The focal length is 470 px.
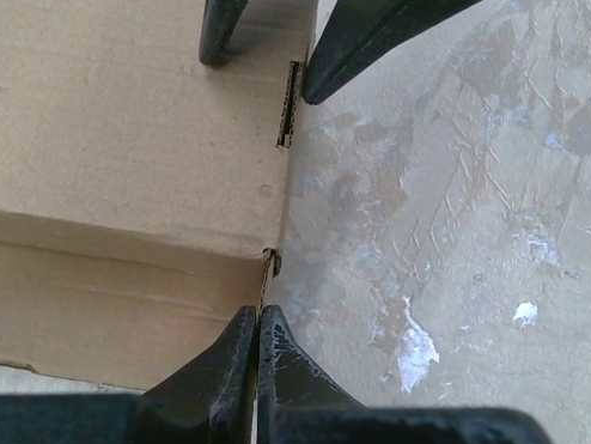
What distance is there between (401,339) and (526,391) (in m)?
0.051

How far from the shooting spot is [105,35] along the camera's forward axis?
0.143 meters

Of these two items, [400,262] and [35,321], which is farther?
[400,262]

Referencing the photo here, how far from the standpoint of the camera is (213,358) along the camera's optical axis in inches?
3.95

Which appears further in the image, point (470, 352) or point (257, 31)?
point (470, 352)

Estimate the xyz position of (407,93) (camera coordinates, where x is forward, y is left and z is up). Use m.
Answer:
(0.206, -0.049, 0.055)

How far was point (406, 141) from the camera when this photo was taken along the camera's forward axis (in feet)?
0.654

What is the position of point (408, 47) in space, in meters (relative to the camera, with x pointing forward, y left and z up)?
(0.212, -0.051, 0.078)

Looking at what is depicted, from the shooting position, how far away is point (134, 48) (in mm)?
143

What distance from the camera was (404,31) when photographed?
117mm

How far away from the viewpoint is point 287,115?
14.1 centimetres

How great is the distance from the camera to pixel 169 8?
146 millimetres

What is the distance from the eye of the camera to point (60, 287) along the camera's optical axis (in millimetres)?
164

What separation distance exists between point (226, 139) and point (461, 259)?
10.6 centimetres

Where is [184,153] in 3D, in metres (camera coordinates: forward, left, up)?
(0.136, 0.032, 0.020)

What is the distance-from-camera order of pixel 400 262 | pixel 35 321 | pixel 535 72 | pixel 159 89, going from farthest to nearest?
pixel 535 72 → pixel 400 262 → pixel 35 321 → pixel 159 89

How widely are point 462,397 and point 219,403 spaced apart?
12.7 centimetres

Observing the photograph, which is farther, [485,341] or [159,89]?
[485,341]

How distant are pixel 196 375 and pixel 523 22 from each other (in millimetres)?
218

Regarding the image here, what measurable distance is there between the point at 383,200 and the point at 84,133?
0.114 m

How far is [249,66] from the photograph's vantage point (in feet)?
0.470

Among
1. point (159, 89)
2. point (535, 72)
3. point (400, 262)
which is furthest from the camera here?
point (535, 72)

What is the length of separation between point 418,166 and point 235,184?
93 millimetres
